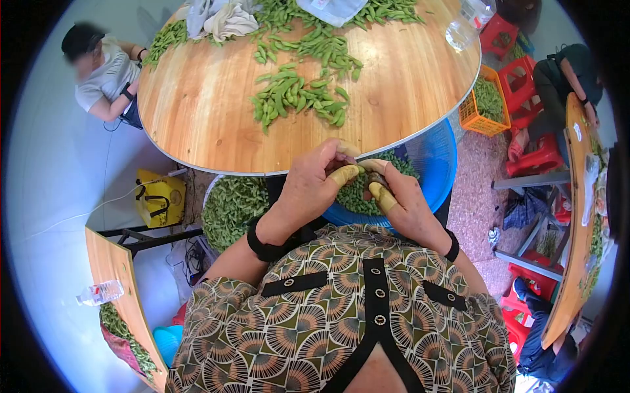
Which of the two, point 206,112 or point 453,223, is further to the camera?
point 453,223

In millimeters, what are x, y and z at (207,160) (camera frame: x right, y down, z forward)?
(-214, -65, 365)

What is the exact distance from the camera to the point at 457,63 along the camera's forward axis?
0.971 ft

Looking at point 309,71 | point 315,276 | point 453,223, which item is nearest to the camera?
point 315,276

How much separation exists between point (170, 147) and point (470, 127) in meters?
1.477

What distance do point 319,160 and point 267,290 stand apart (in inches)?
6.38

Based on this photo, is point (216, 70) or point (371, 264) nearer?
point (371, 264)

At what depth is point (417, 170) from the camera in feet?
1.791

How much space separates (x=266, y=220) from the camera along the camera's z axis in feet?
0.816

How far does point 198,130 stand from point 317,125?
259mm

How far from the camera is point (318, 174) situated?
0.771 feet

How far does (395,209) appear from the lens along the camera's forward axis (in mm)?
239

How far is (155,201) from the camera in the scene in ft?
3.033

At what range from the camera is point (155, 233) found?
108.9cm

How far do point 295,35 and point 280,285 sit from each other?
0.483 meters

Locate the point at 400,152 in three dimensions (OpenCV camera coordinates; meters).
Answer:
(0.267, -0.125, 0.573)

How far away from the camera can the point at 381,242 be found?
0.294m

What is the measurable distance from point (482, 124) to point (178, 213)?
198.5 centimetres

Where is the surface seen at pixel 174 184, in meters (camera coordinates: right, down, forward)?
(-0.926, -0.058, 1.108)

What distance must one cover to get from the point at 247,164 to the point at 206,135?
0.126 metres

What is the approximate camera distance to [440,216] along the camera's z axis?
0.483m

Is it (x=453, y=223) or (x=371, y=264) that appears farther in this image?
(x=453, y=223)

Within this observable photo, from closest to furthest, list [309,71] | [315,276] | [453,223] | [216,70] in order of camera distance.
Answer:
[315,276] < [309,71] < [216,70] < [453,223]
